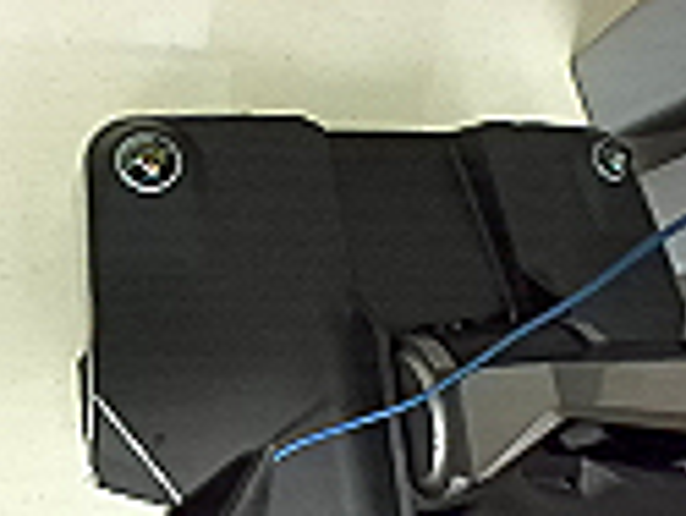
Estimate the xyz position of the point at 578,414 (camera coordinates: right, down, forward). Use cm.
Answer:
(13.2, 8.8, 27.8)

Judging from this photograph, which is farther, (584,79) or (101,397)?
(584,79)

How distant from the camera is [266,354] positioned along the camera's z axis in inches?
16.66

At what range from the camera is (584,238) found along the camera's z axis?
1.882 feet

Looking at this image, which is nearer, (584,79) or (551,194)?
(551,194)

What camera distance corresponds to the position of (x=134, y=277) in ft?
1.38

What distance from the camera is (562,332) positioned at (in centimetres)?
42.1

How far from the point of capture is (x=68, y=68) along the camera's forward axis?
72.2cm

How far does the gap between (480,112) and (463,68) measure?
0.303ft

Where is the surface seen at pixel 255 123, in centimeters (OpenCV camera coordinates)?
(-8.6, -13.1, 48.7)

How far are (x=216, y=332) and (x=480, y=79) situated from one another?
78.1 centimetres

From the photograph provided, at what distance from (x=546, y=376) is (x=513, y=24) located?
3.095 ft

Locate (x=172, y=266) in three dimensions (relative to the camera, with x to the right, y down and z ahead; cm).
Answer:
(-14.6, 0.7, 43.0)

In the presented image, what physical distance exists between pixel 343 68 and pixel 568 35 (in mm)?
544

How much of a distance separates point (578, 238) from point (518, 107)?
511mm

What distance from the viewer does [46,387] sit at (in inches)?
24.88

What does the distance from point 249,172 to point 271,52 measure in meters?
0.46

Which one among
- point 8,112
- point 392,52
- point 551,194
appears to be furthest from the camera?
point 392,52

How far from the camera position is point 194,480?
1.249ft

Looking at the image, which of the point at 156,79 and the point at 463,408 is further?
the point at 156,79

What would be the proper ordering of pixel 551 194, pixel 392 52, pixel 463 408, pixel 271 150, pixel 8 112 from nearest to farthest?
pixel 463 408 → pixel 271 150 → pixel 551 194 → pixel 8 112 → pixel 392 52

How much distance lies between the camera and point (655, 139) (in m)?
1.07

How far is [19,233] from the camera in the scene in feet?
2.17
